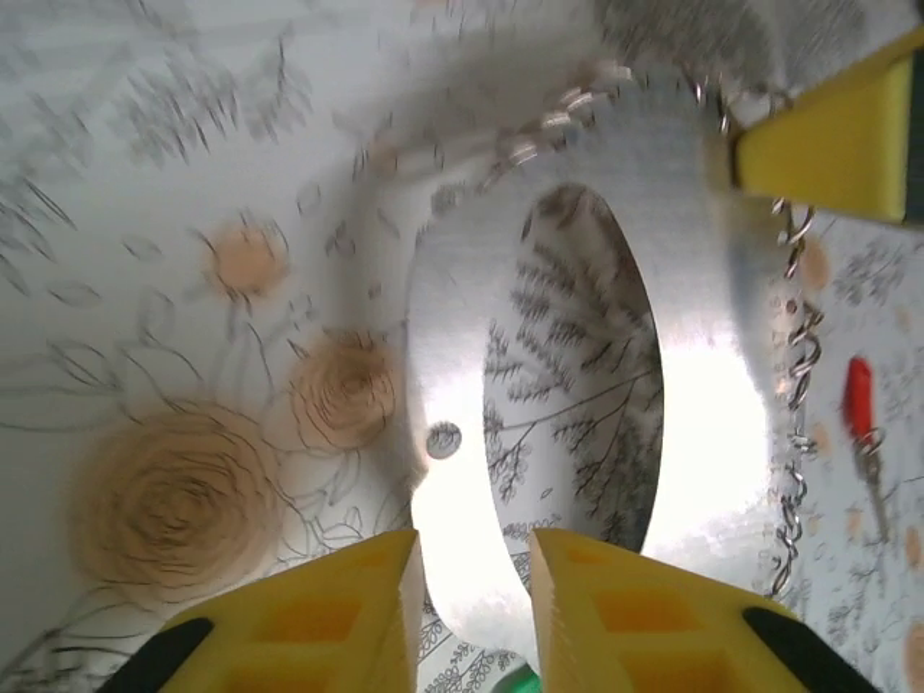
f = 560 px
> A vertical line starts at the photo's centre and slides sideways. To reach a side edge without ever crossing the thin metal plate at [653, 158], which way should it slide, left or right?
left
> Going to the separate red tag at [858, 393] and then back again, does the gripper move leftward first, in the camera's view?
no
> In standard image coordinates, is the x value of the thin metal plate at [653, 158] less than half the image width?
no
